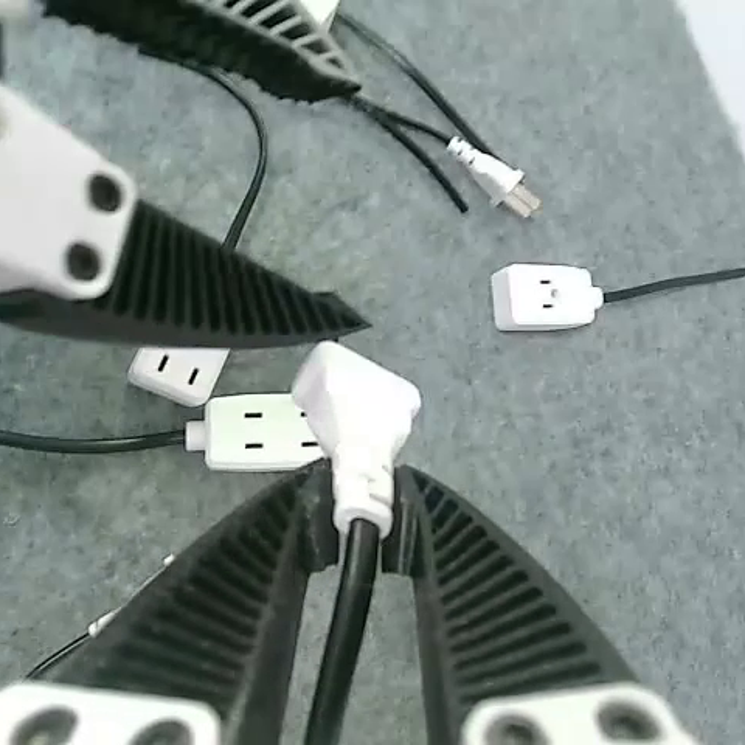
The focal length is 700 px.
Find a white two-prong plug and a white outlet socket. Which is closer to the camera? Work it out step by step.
White two-prong plug: at (359, 407), depth ≈ 13.3 cm
White outlet socket: at (255, 432), depth ≈ 27.0 cm
Depths: 13.3 < 27.0
Closer: white two-prong plug
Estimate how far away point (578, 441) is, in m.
0.358
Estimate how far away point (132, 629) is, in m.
0.084
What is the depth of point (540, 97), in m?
0.380
